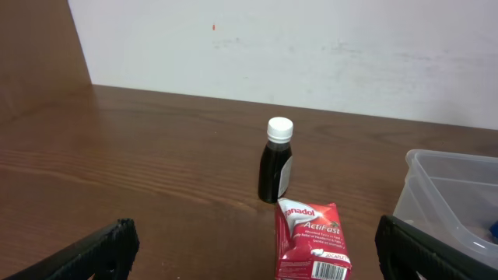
Prompt: Find the white printed label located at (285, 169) in the camera frame (x right, y down, z forward) and report its coordinates in m.
Response: (0.044, 0.037, 0.321)

